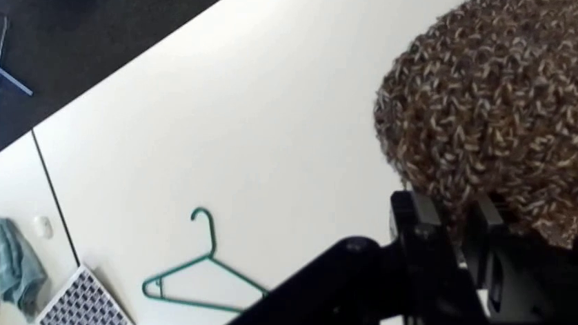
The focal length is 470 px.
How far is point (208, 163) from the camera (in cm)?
99.8
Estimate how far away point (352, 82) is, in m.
0.84
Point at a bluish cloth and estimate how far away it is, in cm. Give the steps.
Position in the image: (18, 268)
Edges: (18, 227), (21, 312)
Apparent span = √((21 - 18)² + (312 - 227)²) = 85 px
Real span ≈ 23.0 cm
Distance = focal length · real span / apparent span = 470 · 23.0 / 85 = 127.2 cm
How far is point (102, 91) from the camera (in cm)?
112.1
